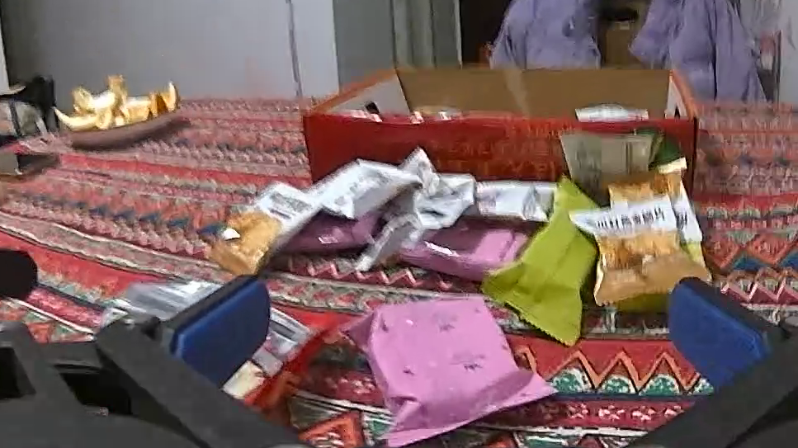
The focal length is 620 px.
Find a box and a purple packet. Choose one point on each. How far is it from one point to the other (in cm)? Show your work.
Box: at (499, 127), depth ≈ 47.1 cm
Purple packet: at (439, 358), depth ≈ 25.6 cm
Offset across the image ≈ 11.0 cm
Depth offset = 47.1 − 25.6 = 21.5 cm
Straight-line distance = √(offset across the image² + depth offset²) = √(11.0² + 21.5²) = 24.2 cm
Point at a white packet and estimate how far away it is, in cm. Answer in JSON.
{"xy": [356, 187], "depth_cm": 42.5}
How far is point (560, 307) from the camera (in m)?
0.30
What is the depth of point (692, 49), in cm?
128.4
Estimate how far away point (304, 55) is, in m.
3.08
